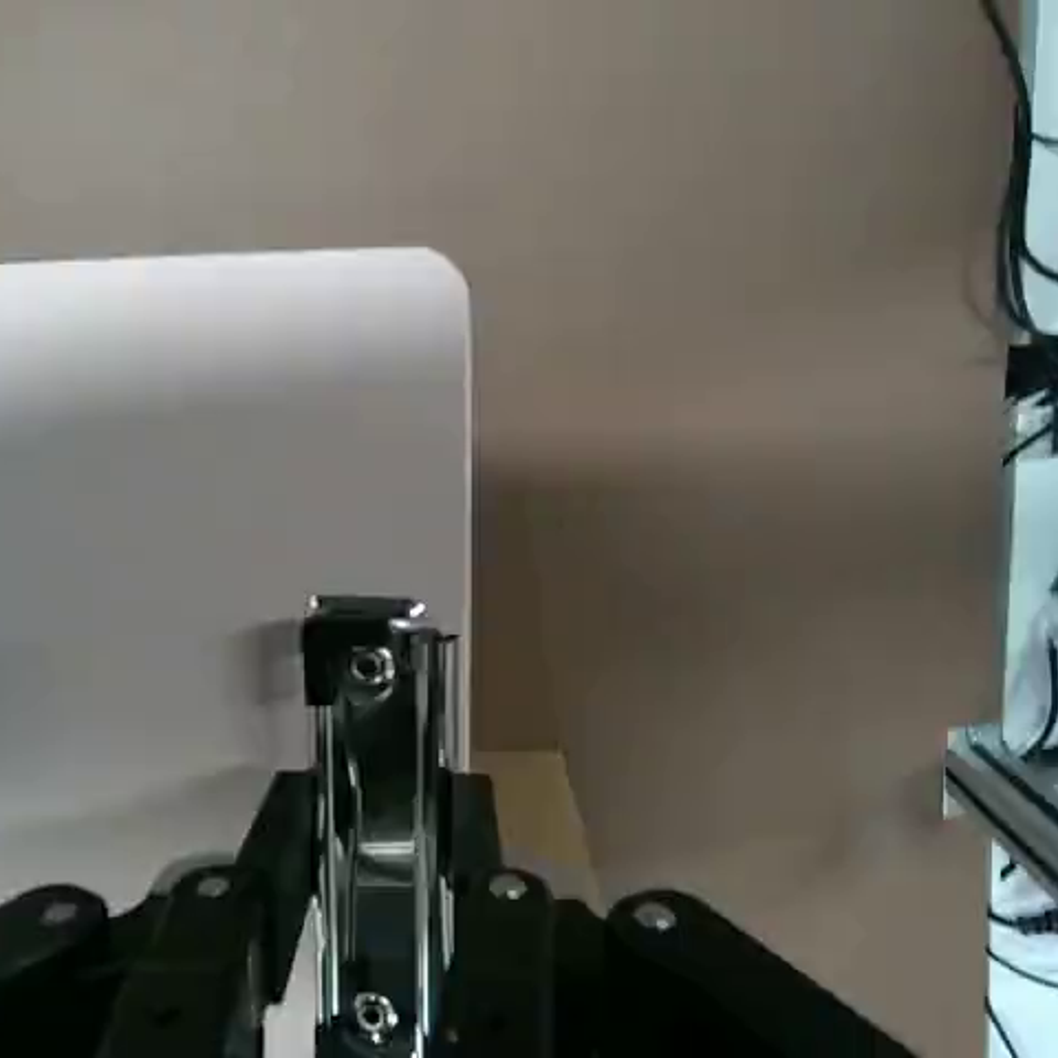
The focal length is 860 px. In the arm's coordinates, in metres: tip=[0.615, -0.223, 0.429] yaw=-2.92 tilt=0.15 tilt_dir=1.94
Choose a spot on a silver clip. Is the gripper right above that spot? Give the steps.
Silver clip: at (371, 761)
Where the gripper would land: (386, 818)
Gap right in the picture ≈ -0.002 m
Gap up in the picture ≈ 0.016 m
Picture right, in the arm's axes = (cos(yaw), sin(yaw)) = (cos(-2.92), sin(-2.92)) = (-0.976, -0.220)
Picture up, in the arm's axes = (-sin(yaw), cos(yaw)) = (0.220, -0.976)
Move = gap right × picture right + gap up × picture up = -0.002 × (-0.976, -0.220) + 0.016 × (0.220, -0.976) = (0.005, -0.015) m
Target = tip + move = (0.615, -0.223) + (0.005, -0.015) = (0.620, -0.238) m
Distance to move = √(0.005² + (-0.015)²) = 0.016 m
Lined up (within 0.02 m)? 0.016 < 0.02, so yes
